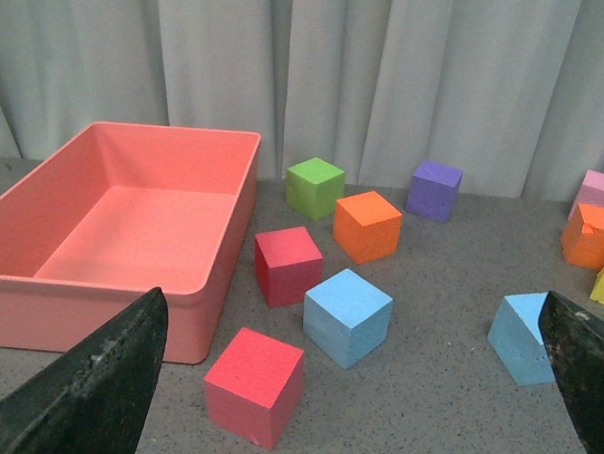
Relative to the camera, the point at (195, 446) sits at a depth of 0.358 meters.
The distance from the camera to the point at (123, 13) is 0.616 meters.
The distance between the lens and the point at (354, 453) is 0.360 meters.
